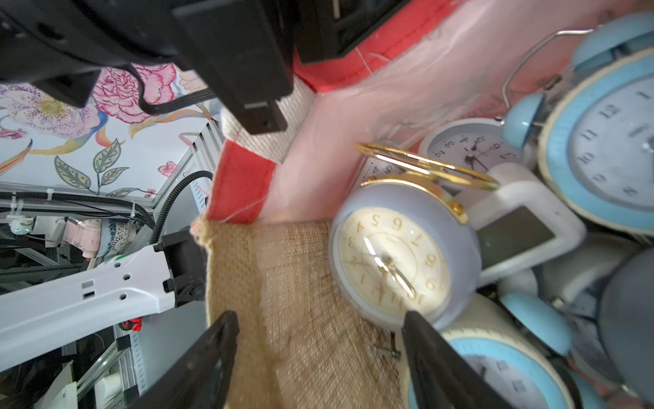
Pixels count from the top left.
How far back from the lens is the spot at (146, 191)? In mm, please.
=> 585
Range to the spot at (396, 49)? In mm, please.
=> 93
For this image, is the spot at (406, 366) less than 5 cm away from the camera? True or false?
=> false
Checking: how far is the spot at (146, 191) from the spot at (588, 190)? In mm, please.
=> 745
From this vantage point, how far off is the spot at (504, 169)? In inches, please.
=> 5.4
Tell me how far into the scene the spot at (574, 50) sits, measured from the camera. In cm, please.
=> 12.9
